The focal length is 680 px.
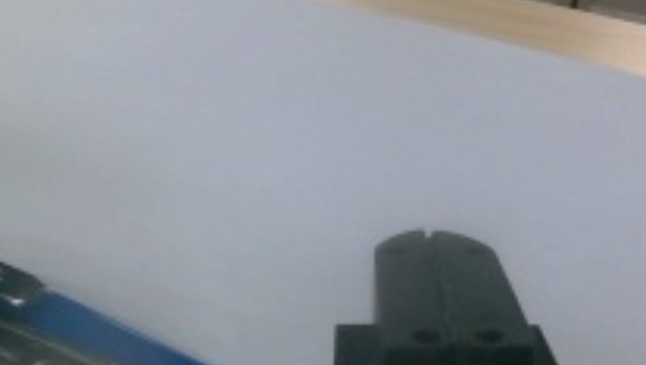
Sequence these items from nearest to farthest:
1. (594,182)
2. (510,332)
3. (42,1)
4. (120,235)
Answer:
1. (510,332)
2. (120,235)
3. (594,182)
4. (42,1)

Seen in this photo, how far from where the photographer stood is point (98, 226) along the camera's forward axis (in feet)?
0.67

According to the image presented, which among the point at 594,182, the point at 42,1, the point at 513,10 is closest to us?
the point at 594,182

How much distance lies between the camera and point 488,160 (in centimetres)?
23.2

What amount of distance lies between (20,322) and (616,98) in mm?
226

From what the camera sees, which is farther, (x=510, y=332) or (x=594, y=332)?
(x=594, y=332)

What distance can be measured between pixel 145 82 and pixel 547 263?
16.4 centimetres

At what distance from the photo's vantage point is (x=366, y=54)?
288mm

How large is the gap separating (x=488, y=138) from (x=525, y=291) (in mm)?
73

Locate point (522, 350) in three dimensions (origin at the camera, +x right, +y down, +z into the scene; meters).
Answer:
(0.023, 0.019, 0.074)

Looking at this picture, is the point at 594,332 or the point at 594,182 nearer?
the point at 594,332

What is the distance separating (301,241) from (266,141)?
0.05 metres

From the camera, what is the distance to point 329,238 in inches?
7.91

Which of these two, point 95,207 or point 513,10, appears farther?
point 513,10

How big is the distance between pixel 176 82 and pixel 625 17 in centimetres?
130.1

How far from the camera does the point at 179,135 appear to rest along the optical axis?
241mm

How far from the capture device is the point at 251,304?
181mm

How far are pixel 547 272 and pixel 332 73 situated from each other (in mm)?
125

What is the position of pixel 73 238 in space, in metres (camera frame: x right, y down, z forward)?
(-0.072, 0.017, 0.200)

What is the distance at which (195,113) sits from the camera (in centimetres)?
25.2

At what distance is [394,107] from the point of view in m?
0.26

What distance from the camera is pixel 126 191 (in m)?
0.22

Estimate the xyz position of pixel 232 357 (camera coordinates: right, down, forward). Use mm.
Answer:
(-22, 44, 167)
